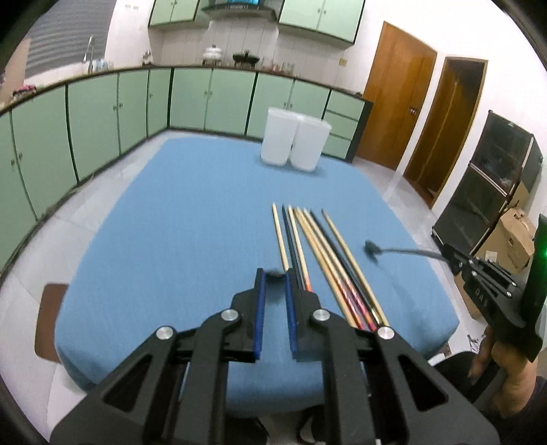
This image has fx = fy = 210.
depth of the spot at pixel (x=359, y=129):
75.5 inches
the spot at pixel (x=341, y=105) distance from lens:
70.2 inches
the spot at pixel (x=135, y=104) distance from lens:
50.7 inches
